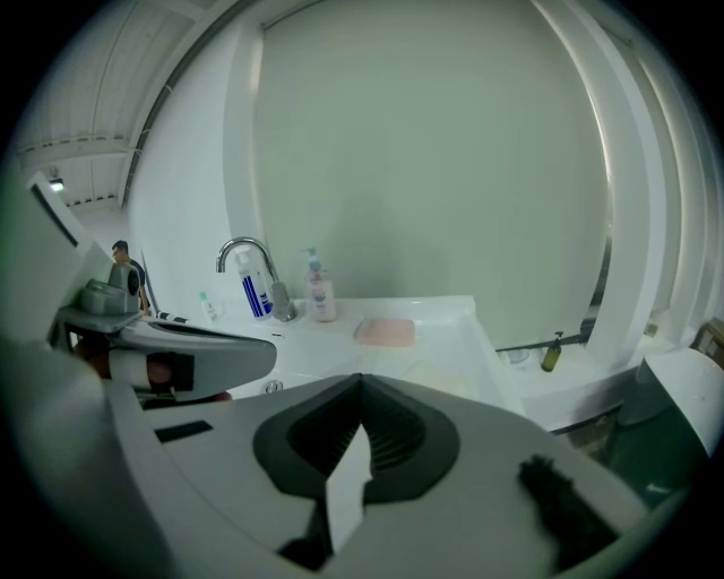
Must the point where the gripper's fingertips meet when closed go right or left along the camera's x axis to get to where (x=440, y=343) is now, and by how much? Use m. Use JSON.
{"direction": "right", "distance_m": 0.164}

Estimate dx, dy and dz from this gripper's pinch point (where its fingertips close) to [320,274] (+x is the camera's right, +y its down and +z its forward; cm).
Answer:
(-9.6, -9.3, 29.6)

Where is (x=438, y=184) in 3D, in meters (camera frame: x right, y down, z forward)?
(0.243, -0.344, 0.473)

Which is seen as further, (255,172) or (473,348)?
(255,172)

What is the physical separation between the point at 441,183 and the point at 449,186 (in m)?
0.03

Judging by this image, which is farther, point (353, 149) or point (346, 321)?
point (353, 149)

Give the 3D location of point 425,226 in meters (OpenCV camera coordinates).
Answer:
(0.208, -0.214, 0.528)

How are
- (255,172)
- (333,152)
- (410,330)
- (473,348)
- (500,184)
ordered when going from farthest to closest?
(255,172), (333,152), (500,184), (410,330), (473,348)

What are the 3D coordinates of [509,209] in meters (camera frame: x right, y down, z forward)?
(0.488, -0.271, 0.432)

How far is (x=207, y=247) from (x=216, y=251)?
0.275 ft

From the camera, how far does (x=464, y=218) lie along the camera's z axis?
0.49m

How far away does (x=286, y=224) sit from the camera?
0.65m

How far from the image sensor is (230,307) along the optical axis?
607 mm

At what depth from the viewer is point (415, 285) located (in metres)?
0.60

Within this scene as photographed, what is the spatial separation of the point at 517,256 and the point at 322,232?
0.72 meters

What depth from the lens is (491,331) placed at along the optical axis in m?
0.58

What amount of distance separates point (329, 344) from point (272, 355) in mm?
278

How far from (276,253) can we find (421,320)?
0.66m

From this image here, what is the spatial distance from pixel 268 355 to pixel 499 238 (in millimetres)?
681

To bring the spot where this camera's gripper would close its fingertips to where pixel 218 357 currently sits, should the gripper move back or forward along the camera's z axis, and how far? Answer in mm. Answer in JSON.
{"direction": "back", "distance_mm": 28}

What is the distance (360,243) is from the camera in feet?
1.97

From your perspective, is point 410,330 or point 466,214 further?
point 466,214

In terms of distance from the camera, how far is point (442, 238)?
0.53 metres

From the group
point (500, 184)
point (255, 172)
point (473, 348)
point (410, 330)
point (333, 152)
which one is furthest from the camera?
point (255, 172)

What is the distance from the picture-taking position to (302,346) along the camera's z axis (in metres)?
0.42

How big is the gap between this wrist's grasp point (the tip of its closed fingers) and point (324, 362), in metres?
0.34

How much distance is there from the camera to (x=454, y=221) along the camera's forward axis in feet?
1.63
